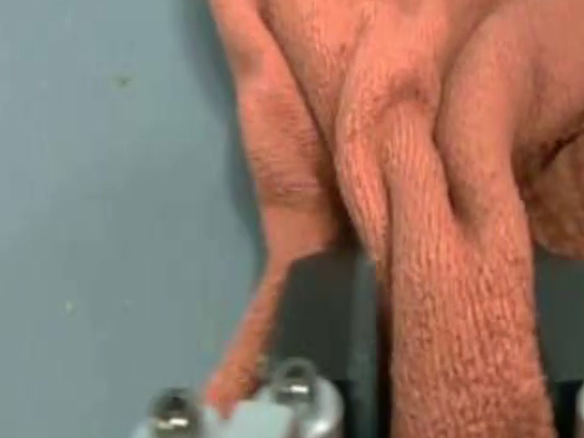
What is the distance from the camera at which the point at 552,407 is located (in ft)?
0.280

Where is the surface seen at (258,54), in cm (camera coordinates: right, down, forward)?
(-0.8, -3.0, 14.9)

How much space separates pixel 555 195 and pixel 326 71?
0.056m

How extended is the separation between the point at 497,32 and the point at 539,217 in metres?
0.033

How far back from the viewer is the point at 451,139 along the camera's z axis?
0.375 ft

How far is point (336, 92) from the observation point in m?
0.136

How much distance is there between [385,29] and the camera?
13.2cm

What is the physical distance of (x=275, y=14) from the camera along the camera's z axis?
150 mm

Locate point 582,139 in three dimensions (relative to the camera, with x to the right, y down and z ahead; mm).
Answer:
(67, -14, 131)

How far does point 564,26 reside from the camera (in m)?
0.130

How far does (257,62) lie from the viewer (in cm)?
14.8

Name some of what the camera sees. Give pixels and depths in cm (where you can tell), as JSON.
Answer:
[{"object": "mat", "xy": [1, 31]}, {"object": "towel", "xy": [452, 93], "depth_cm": 12.2}]

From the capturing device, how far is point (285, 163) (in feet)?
0.465
